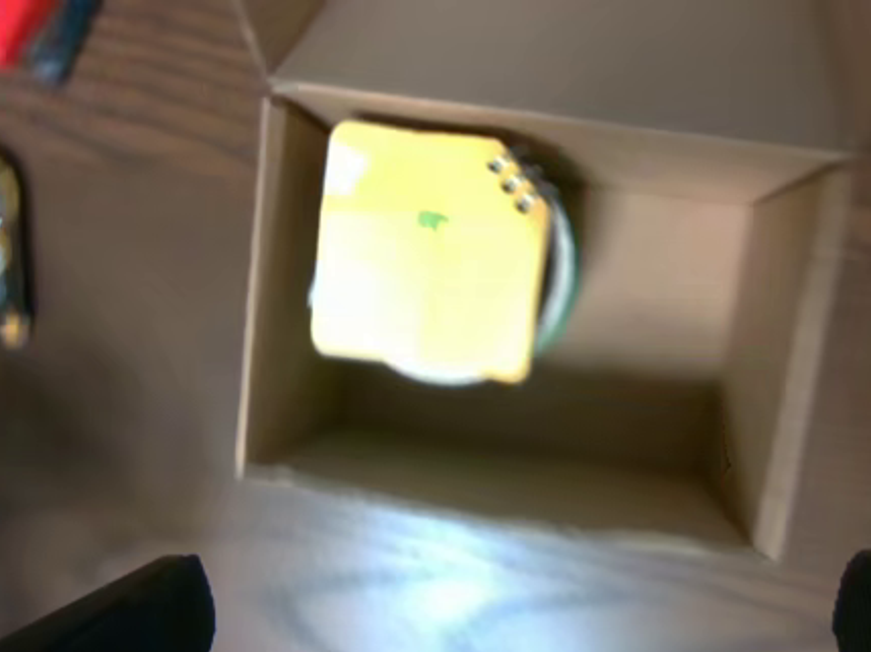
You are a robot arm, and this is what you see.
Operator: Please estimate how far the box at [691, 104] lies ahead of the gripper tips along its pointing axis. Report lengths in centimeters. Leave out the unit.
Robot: 16.2
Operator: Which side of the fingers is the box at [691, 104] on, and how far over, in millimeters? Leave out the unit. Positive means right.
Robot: 56
